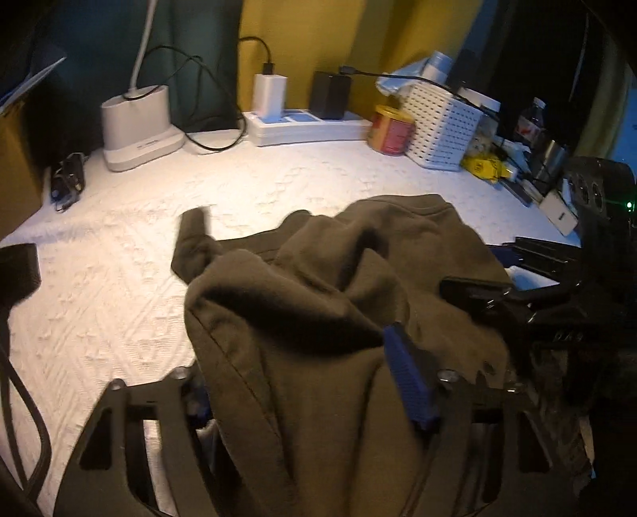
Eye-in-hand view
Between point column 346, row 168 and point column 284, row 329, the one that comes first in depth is point column 284, row 329.
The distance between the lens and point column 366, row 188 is 24 centimeters.
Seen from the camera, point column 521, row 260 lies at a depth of 16 centimeters.
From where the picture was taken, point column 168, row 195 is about 18 centimeters away.
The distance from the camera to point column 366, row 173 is 26 centimeters.
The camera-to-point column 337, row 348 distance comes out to 11 centimeters.
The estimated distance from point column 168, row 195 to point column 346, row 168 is 18 centimeters.
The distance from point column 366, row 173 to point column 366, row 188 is 3 centimeters.
